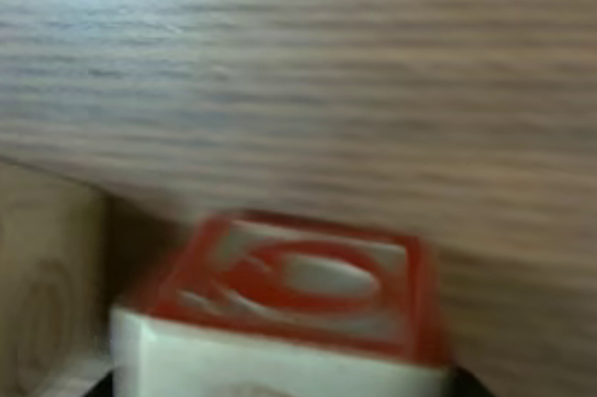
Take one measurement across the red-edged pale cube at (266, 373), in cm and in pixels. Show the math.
Real size ≈ 3.4 cm
Edges: (120, 373), (443, 373)
Size in pixels = 443 - 120 = 323 px
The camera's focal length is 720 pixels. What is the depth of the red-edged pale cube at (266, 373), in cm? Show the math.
Depth = focal length · real size / size in pixels = 720 · 3.4 / 323 = 7.6 cm
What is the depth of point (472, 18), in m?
0.08
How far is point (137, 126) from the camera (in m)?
0.10
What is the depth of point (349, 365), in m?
0.07
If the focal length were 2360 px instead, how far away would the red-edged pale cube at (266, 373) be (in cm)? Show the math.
Depth = focal length · real size / size in pixels = 2360 · 3.4 / 323 = 24.8 cm
